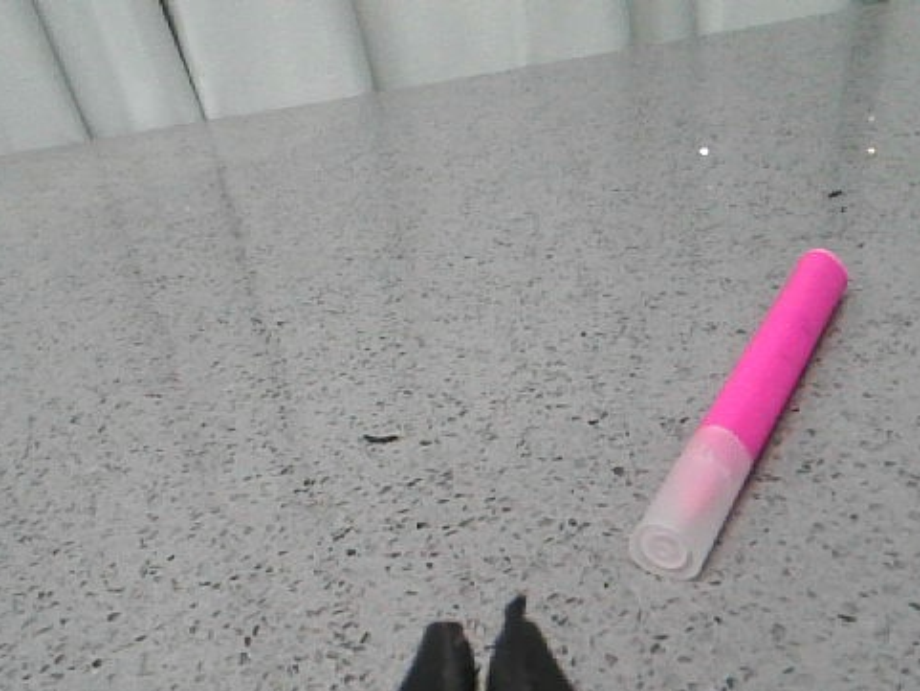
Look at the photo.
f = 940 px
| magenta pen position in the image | 748,408 |
